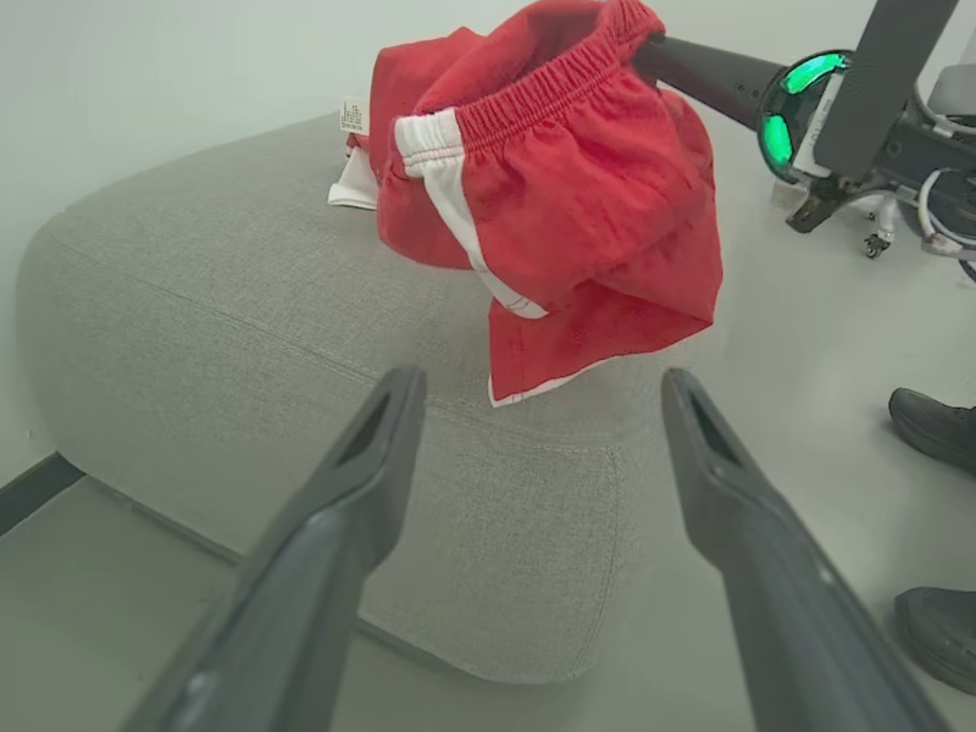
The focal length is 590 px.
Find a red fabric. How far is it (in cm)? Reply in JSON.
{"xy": [584, 142], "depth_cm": 25.5}
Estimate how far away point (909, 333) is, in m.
1.257
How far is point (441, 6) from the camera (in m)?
0.991
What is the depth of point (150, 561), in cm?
60.1
